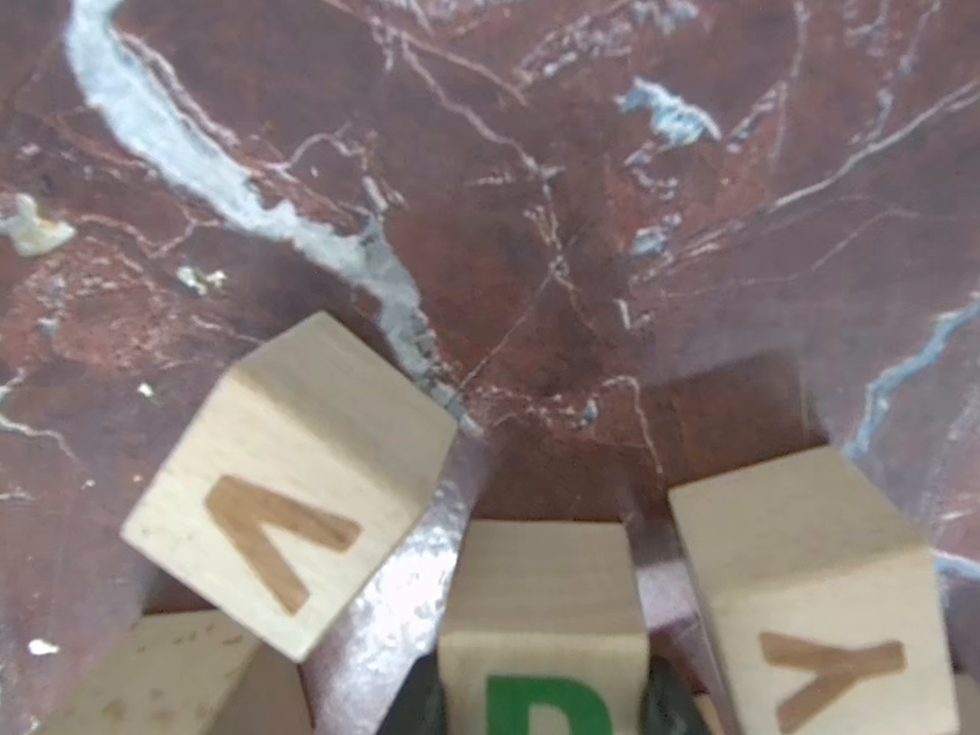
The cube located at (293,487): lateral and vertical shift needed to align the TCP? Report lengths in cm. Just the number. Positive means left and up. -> 3, 4
